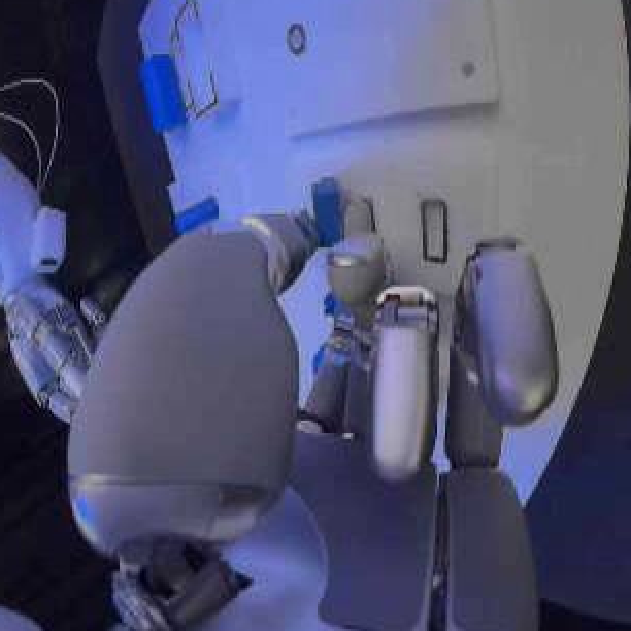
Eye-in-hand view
[INFO] Distance (the point at (322, 137), the point at (289, 64)) (mm): 36
[INFO] shallower of the point at (442, 139) and the point at (361, 133): point at (442, 139)
[INFO] the point at (353, 102) camera distance (mm): 109
[INFO] the point at (322, 137) depth estimate (mm): 134
[INFO] the point at (409, 147) z-depth (mm): 108
[INFO] the point at (289, 64) distance to camera (mm): 120
